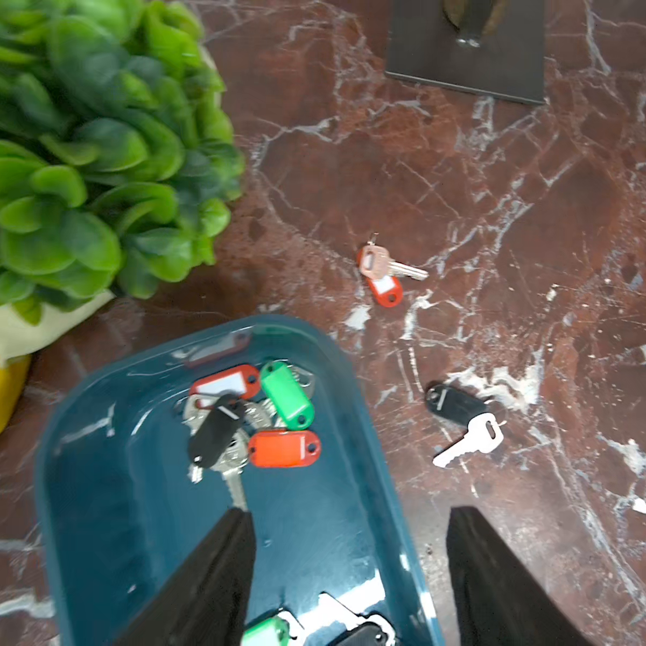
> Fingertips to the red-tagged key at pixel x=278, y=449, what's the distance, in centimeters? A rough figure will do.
about 16 centimeters
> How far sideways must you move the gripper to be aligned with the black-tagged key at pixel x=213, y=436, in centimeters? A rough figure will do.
9 centimeters to the left
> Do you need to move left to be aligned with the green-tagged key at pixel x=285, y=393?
yep
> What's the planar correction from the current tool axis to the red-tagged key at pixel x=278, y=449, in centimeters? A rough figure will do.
5 centimeters to the left, then 9 centimeters down
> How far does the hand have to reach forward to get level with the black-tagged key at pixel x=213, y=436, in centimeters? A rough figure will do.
about 12 centimeters
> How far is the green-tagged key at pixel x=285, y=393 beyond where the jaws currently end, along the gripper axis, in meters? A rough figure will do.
about 0.14 meters
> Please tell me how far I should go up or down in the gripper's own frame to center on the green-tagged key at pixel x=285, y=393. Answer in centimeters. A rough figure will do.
7 centimeters down
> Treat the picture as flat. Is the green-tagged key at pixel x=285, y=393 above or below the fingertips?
above
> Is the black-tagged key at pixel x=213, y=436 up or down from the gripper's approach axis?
down
